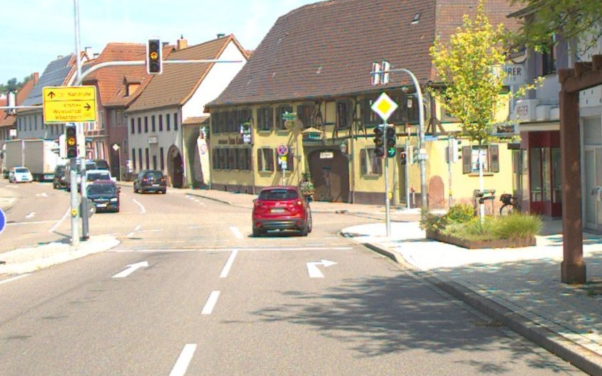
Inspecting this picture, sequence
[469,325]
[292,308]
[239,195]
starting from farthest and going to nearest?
[239,195] > [292,308] > [469,325]

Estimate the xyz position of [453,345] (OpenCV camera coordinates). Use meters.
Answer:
(1.53, 1.50, 11.39)

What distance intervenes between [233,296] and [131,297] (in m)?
1.49

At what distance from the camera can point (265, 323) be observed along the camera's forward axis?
1331cm

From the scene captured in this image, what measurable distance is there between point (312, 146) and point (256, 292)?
5381 cm

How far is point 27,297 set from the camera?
16.9 metres

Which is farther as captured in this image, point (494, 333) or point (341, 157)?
point (341, 157)

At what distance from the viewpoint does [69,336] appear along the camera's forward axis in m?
12.2

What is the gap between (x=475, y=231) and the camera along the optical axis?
1043 inches

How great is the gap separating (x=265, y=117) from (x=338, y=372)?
66.0 meters

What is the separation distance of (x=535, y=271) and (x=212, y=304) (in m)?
5.78

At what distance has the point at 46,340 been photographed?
38.5 ft

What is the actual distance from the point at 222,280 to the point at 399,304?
4.70 meters

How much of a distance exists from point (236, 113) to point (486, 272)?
2397 inches

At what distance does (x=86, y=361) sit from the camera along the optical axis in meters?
10.3

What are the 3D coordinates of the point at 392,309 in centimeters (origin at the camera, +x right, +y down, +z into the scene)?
(119, 150, 1480)

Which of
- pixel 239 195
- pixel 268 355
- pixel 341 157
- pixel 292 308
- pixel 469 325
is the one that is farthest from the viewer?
pixel 239 195

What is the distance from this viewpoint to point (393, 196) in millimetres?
63576

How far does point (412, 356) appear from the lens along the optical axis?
10.6 m

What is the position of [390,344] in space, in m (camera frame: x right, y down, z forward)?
(0.90, 1.51, 11.52)

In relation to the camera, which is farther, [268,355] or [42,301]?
[42,301]

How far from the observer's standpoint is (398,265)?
75.7 feet

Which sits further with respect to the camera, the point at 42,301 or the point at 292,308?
the point at 42,301
